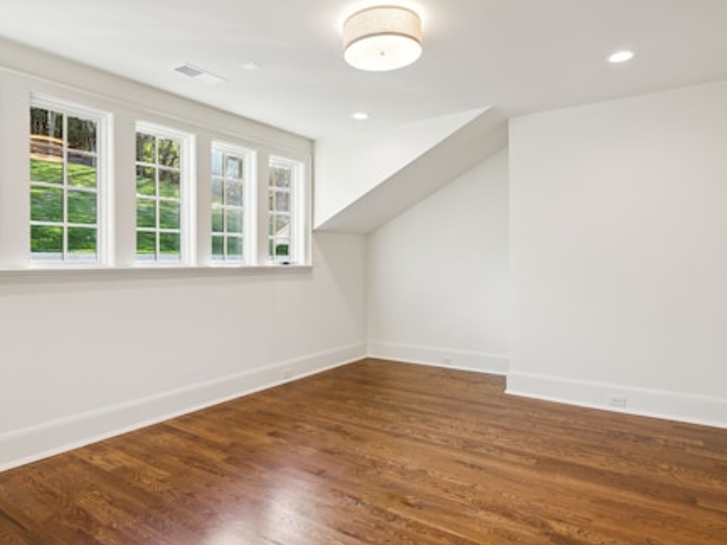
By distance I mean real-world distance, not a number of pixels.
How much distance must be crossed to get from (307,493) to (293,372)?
96.2 inches

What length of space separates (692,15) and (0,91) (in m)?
4.08

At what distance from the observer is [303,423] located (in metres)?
3.68

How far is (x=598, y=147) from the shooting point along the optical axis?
4059 millimetres

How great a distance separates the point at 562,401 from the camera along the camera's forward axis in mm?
4271

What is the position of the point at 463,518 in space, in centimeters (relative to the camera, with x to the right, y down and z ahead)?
(49, 121, 236)

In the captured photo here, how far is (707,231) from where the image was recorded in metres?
3.71

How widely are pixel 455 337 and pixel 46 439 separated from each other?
164 inches

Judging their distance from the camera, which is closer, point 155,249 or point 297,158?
point 155,249

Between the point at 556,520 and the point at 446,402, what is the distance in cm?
193

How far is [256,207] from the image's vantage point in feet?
15.2

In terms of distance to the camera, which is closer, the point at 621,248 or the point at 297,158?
the point at 621,248

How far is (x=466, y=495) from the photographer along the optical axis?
102 inches

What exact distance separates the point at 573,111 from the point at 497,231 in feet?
5.12

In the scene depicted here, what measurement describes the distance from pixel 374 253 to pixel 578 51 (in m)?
3.58

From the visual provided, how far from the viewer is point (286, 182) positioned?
5165mm

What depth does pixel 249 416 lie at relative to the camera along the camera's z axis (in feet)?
12.5

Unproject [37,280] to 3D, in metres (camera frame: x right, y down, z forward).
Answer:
(-2.12, 0.05, 2.94)

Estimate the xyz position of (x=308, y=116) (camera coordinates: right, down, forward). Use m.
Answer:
(-0.53, -1.47, 4.35)

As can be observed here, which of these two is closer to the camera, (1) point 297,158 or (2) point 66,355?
(2) point 66,355

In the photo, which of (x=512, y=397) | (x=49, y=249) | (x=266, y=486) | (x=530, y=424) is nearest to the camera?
(x=266, y=486)

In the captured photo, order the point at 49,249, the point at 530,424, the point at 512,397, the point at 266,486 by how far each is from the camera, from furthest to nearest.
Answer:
the point at 512,397 > the point at 530,424 > the point at 49,249 > the point at 266,486

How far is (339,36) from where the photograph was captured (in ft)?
9.11
